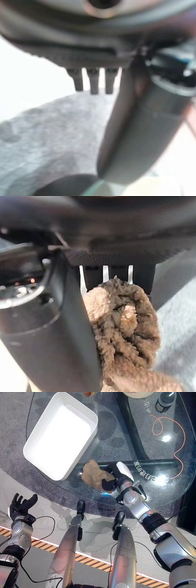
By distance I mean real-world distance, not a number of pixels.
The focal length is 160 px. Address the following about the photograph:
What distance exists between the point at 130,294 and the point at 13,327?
0.06m

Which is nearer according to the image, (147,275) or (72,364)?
(72,364)

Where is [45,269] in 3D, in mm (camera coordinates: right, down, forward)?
(-17, -8, 55)

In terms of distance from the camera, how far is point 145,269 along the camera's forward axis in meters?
0.11

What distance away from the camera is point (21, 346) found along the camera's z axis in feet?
0.18

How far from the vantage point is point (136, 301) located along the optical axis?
0.305ft

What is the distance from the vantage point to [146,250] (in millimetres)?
63

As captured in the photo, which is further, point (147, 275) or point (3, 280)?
point (147, 275)

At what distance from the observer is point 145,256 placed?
7.0 centimetres

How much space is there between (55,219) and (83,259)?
32 millimetres

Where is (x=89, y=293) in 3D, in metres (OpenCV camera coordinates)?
(-0.005, 0.000, 0.091)

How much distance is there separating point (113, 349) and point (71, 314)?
0.03 metres

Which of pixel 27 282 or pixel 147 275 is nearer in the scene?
pixel 27 282

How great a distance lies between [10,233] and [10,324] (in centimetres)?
2.9

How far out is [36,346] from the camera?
0.178 ft

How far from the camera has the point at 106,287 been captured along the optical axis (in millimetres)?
92

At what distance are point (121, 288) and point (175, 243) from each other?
41 millimetres

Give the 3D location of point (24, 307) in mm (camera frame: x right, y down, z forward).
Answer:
(-21, 4, 47)

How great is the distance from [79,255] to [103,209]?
31mm

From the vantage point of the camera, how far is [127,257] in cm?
7.3

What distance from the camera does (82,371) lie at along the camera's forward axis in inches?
2.57
